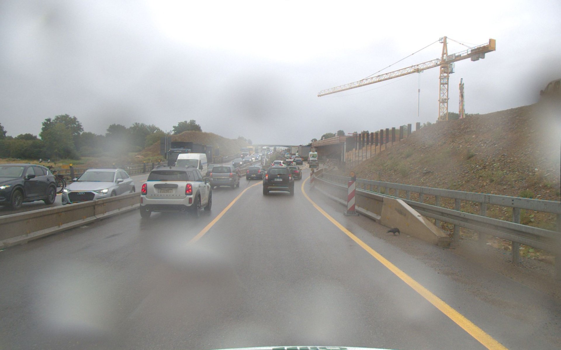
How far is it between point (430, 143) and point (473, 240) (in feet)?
74.1

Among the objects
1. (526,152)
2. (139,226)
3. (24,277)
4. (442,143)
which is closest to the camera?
(24,277)

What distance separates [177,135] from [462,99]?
73.5m

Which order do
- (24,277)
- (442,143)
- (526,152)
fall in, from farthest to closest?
(442,143)
(526,152)
(24,277)

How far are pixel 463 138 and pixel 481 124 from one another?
1.35m

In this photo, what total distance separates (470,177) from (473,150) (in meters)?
4.68

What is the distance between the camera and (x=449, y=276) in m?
7.12

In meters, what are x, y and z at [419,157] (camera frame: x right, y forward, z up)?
(9.30, 32.62, 0.99)

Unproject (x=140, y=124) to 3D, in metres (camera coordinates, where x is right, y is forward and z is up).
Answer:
(-4.19, 13.74, 1.33)

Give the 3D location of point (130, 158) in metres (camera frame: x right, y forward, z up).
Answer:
(-4.52, 13.77, 0.38)

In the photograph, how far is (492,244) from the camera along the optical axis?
40.0ft

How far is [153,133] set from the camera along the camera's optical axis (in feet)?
45.5

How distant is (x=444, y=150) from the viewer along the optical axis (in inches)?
1175

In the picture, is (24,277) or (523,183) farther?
(523,183)

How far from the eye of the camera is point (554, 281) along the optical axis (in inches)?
284

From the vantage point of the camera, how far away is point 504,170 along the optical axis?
64.9ft

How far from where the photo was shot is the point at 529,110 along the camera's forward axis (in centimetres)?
2644

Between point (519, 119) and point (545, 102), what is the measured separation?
1.82 metres

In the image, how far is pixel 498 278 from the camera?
7.02 metres

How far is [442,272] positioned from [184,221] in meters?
8.51

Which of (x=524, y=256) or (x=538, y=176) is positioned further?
(x=538, y=176)

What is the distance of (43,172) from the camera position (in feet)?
55.8
